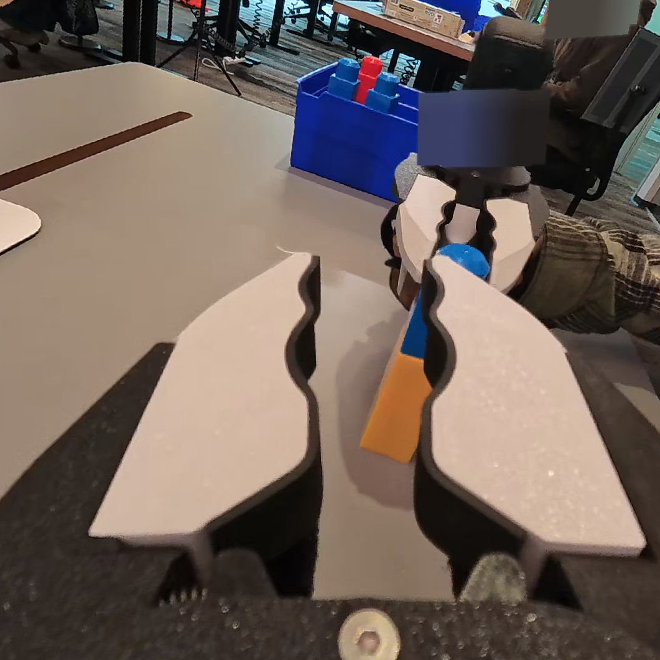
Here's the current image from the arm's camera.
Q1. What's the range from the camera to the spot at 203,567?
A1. 0.067 m

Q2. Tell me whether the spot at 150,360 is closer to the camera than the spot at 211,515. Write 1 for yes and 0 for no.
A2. 0

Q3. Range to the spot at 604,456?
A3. 0.072 m

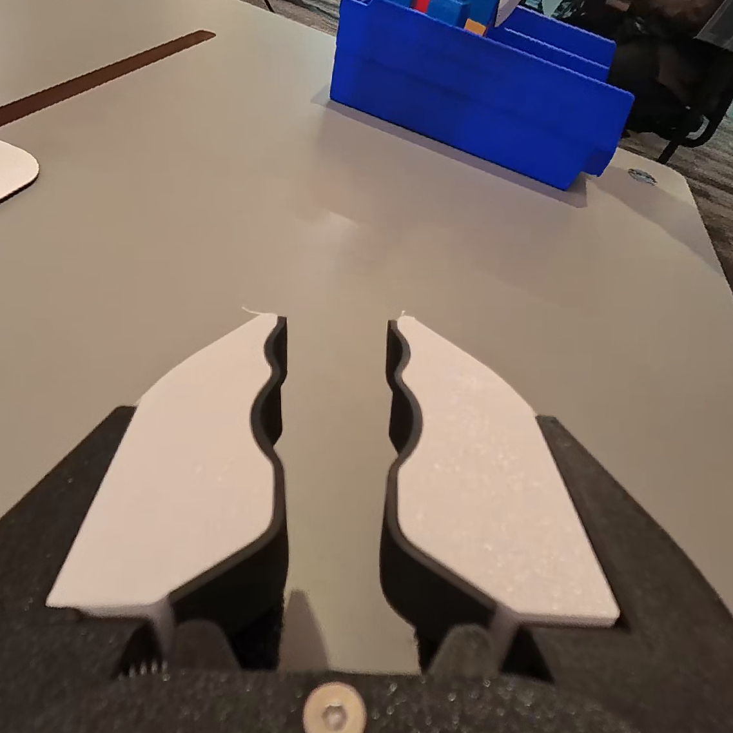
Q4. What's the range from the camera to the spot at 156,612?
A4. 0.061 m

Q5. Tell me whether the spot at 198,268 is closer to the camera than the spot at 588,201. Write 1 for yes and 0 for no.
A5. 1

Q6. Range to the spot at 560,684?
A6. 0.057 m

